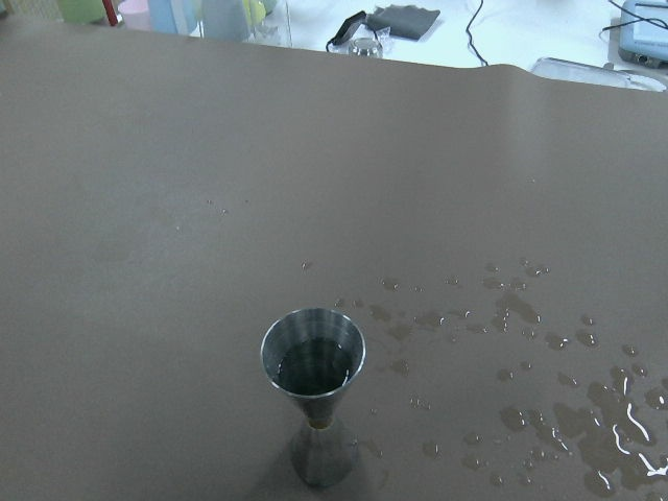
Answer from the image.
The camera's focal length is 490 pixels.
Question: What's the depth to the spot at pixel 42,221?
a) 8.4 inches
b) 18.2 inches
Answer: b)

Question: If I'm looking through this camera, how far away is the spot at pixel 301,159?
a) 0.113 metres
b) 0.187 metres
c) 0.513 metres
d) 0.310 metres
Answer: c)

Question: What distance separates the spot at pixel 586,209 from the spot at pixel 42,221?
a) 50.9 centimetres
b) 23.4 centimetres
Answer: a)

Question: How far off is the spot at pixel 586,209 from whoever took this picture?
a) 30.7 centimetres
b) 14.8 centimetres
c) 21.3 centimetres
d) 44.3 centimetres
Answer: d)

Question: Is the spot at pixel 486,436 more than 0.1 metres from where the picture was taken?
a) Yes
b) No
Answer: a)

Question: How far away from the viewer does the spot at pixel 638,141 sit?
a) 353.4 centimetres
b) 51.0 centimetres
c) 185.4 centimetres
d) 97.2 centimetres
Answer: b)

